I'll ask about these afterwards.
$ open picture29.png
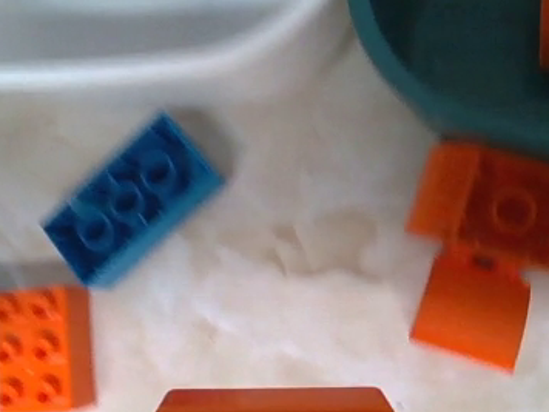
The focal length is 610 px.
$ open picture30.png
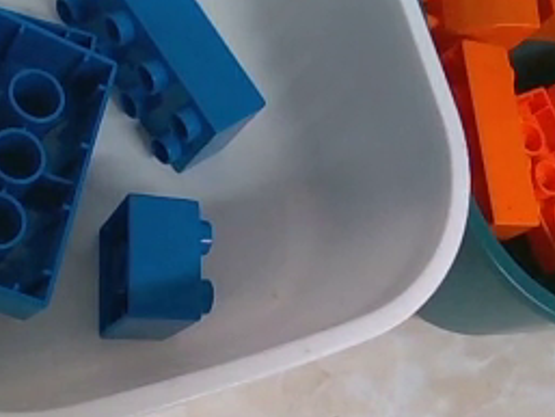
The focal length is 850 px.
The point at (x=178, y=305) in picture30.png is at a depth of two hundred nine millimetres.
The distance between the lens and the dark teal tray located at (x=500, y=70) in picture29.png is two hundred eighteen millimetres.
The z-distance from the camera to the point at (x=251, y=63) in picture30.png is two hundred seventy-seven millimetres.
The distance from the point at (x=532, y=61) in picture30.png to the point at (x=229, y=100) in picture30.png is one hundred sixty-five millimetres.
